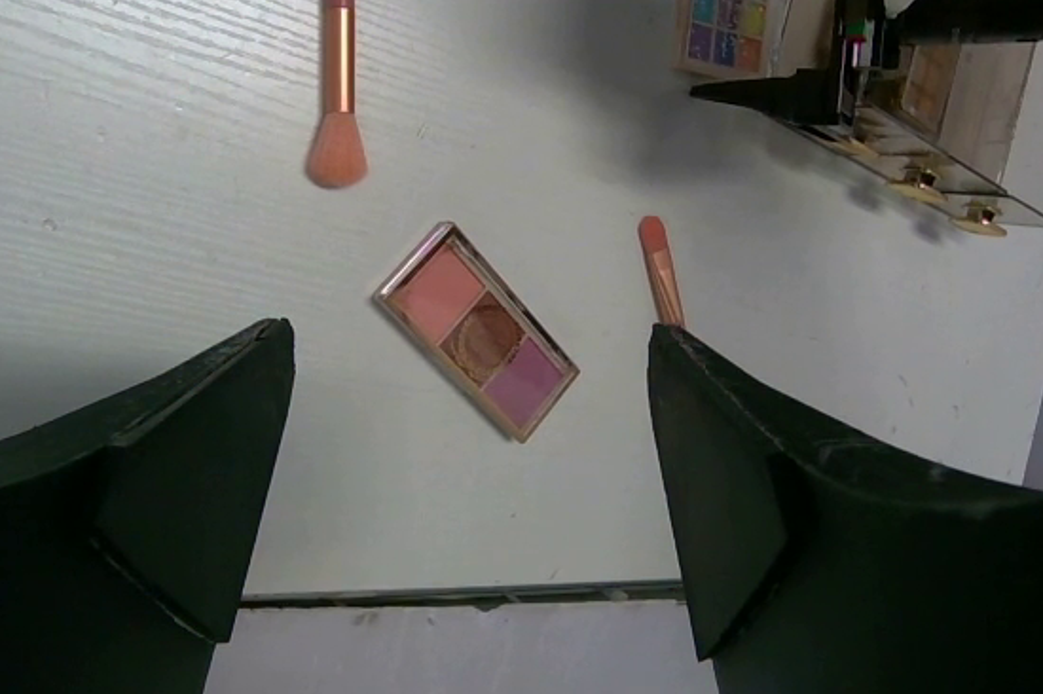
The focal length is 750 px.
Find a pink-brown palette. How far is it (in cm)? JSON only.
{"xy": [452, 302], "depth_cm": 32.8}
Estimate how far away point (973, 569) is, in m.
0.049
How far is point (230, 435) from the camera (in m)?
0.116
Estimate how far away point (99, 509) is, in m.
0.078
